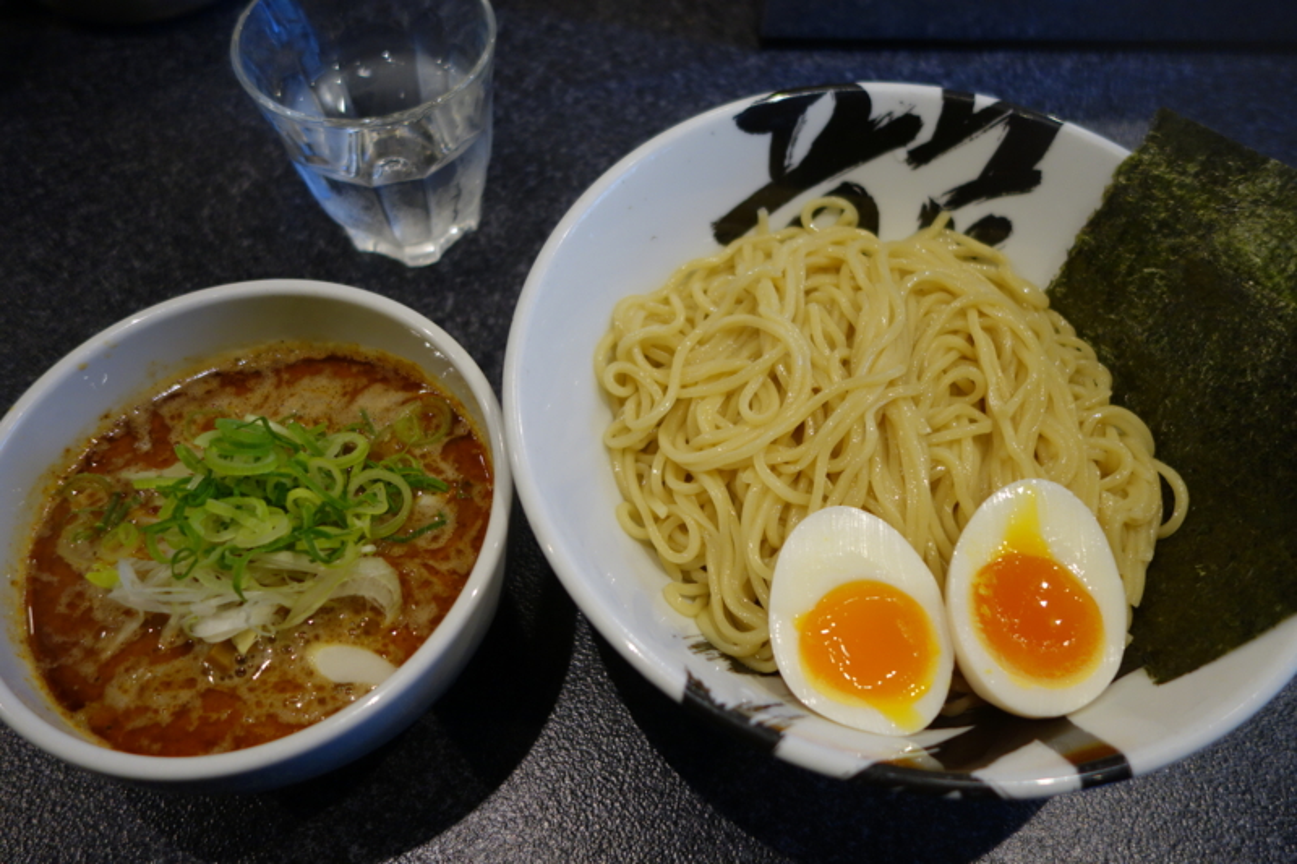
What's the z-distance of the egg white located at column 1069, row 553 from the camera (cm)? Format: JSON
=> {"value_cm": 22.4}
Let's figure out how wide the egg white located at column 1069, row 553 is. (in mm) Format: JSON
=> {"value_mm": 42}
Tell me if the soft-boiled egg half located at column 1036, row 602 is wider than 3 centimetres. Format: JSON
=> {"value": true}
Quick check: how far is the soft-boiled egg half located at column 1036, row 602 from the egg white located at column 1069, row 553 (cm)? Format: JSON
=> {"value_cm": 1.6}
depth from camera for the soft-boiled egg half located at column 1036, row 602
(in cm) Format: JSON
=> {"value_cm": 21.8}
